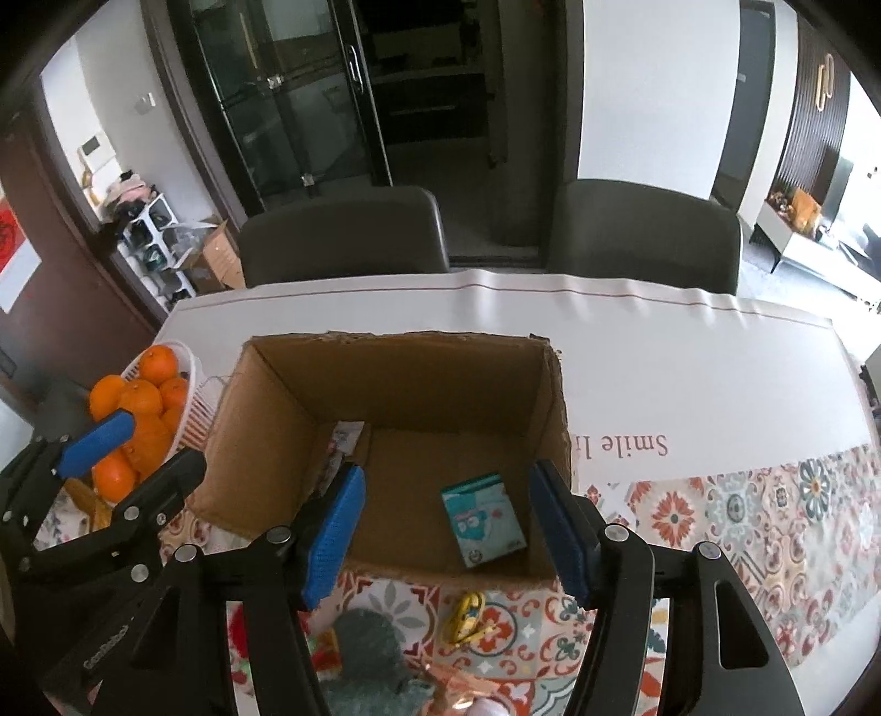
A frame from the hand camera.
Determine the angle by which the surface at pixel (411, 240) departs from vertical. around 22 deg
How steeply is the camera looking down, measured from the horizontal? around 53 deg
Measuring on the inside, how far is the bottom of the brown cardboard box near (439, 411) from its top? around 14.1cm
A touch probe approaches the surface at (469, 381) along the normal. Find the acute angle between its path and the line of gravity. around 89 deg
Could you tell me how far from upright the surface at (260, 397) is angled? around 0 deg
